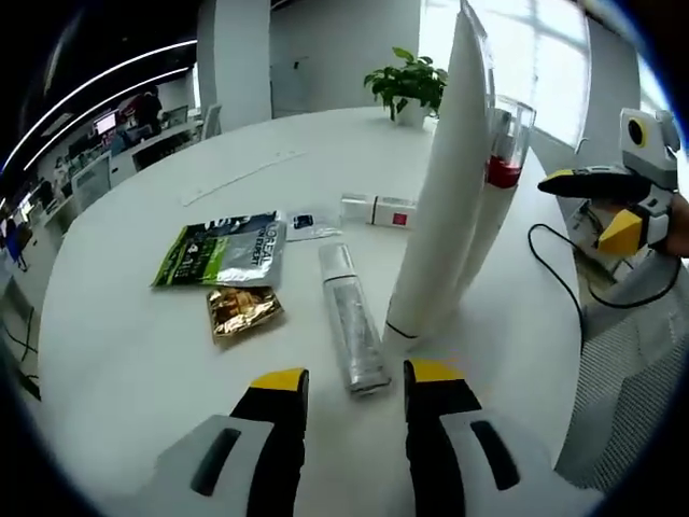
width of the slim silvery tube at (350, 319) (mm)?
28 mm.
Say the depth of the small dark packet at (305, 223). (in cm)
26.3 cm.
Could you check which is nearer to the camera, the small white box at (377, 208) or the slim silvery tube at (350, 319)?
The slim silvery tube.
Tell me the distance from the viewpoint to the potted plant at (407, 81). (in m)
0.646 m.
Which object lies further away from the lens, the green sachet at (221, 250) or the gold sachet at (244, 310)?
The green sachet.
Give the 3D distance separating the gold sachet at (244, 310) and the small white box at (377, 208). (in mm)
174 mm.
